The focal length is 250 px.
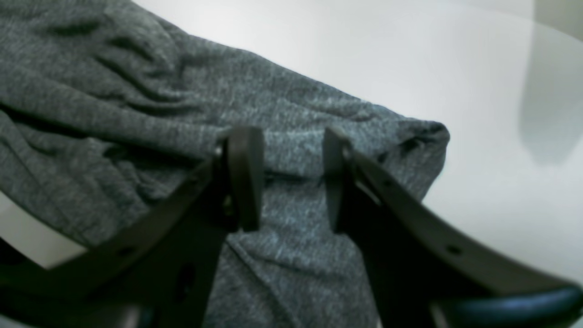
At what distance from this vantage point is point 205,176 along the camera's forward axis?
0.277 ft

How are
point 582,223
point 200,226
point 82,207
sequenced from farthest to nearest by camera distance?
point 582,223, point 82,207, point 200,226

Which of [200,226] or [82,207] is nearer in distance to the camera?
[200,226]

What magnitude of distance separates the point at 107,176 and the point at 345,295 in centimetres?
17.4

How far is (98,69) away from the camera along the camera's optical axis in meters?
0.18

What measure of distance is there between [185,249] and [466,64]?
9.99 inches

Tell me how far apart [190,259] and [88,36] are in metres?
0.20

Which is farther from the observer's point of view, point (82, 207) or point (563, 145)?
point (563, 145)

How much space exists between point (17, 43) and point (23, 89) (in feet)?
0.14

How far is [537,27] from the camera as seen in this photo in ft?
0.75

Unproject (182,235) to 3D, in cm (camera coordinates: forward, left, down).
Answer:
(6.7, 2.9, 1.9)

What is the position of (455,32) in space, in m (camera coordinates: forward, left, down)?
(0.217, -0.142, -0.115)

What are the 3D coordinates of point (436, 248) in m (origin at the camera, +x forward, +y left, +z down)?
(0.054, -0.031, 0.018)

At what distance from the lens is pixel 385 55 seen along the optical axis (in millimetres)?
205

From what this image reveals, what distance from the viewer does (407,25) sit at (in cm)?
21.2

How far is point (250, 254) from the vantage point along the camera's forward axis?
0.552ft

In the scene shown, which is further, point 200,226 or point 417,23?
point 417,23

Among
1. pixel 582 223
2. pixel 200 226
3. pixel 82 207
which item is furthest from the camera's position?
pixel 582 223

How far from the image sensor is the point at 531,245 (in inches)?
7.70

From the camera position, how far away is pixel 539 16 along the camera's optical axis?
23.2cm

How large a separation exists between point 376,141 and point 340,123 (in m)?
0.03

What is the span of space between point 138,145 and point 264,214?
0.09 m

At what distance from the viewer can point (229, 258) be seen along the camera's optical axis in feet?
0.55
